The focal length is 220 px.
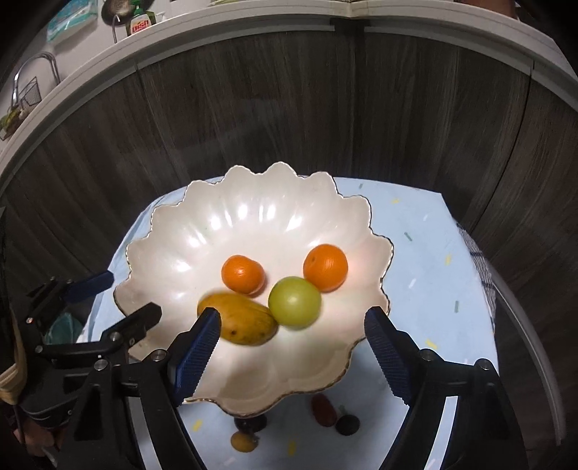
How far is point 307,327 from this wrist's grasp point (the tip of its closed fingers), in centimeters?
9.1

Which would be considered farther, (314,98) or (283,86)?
(314,98)

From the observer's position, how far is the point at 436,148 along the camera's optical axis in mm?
303

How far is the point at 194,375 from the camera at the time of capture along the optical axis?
0.245 ft

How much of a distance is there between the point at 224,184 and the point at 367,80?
15.28 inches

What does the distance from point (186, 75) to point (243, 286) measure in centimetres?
38.3

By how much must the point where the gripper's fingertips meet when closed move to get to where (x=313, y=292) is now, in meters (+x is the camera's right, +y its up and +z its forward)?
(0.017, -0.002, 0.062)

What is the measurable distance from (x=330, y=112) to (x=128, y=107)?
44.0 centimetres

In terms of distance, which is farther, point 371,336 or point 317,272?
point 317,272

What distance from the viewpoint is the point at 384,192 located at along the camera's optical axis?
1.065ft

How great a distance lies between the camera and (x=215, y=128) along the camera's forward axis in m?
0.38

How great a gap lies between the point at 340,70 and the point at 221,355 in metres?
0.56

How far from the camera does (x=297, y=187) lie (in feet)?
0.90

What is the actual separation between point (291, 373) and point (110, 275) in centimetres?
18.9

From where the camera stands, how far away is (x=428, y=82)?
237mm

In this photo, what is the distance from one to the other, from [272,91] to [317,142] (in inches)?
7.10

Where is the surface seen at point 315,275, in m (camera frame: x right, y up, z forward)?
(0.021, -0.025, 0.207)

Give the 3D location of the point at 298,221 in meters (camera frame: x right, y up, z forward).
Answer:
(0.008, 0.035, 0.281)

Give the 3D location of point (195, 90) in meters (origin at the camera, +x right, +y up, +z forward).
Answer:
(-0.178, 0.293, 0.306)

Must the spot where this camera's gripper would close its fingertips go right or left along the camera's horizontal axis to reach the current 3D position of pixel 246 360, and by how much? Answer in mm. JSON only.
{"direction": "left", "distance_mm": 45}

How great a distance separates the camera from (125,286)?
19.0cm

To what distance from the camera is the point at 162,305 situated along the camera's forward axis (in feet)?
0.72

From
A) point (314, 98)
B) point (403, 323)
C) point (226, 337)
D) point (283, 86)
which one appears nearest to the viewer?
point (226, 337)

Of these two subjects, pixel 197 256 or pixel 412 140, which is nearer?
pixel 197 256

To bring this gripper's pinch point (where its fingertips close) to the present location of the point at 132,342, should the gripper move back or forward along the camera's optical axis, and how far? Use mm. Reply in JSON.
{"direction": "back", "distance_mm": 24}

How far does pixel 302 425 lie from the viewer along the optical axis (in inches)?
6.11

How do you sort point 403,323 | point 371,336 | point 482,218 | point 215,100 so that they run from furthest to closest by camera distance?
point 215,100 > point 482,218 > point 403,323 > point 371,336
